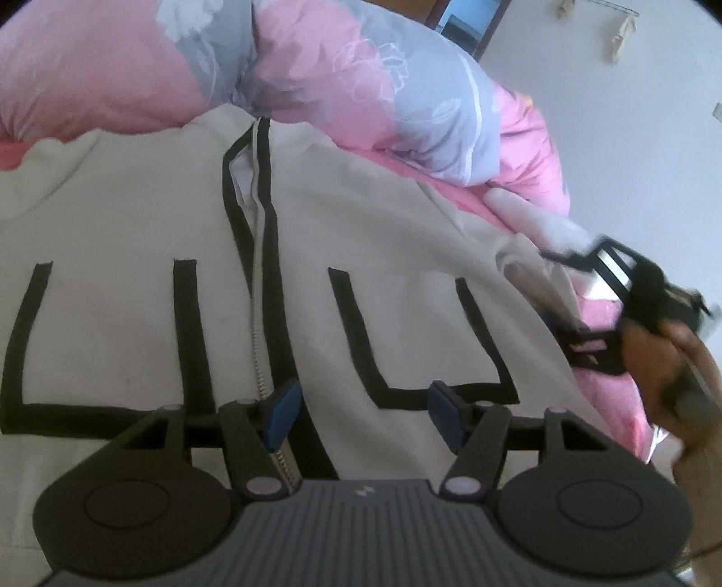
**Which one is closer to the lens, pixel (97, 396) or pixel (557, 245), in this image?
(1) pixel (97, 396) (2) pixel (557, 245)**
1

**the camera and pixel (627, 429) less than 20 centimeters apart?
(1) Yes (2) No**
2

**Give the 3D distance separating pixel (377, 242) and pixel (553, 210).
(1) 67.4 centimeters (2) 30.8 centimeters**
1

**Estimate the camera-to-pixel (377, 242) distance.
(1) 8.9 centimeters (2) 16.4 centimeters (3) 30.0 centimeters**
3

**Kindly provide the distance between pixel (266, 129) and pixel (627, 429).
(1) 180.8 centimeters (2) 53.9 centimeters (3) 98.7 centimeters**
2

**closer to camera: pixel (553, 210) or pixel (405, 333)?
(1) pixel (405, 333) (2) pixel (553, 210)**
1

